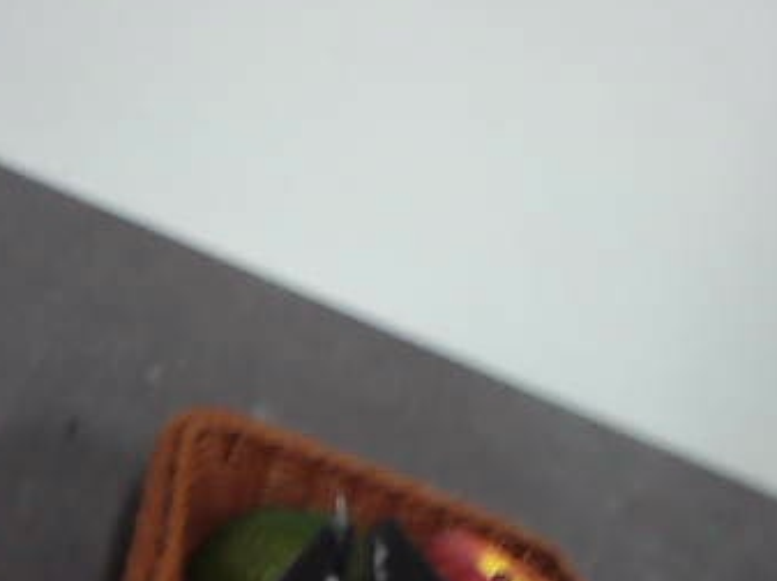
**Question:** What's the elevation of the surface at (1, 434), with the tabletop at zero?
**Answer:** Its height is 0 mm.

